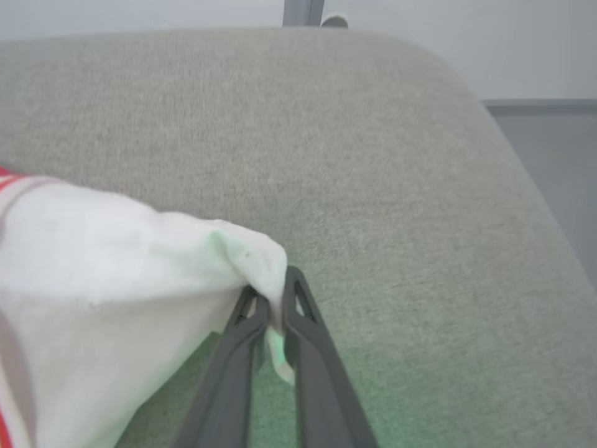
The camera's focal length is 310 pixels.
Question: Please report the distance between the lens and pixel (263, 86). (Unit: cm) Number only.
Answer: 19.1

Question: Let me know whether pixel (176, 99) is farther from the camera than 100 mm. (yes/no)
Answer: Yes

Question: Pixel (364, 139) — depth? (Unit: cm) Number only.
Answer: 18.3

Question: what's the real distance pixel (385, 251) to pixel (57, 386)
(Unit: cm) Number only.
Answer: 13.9

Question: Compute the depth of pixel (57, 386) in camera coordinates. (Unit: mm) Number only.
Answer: 90

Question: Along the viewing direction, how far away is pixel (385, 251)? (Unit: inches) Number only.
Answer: 5.9

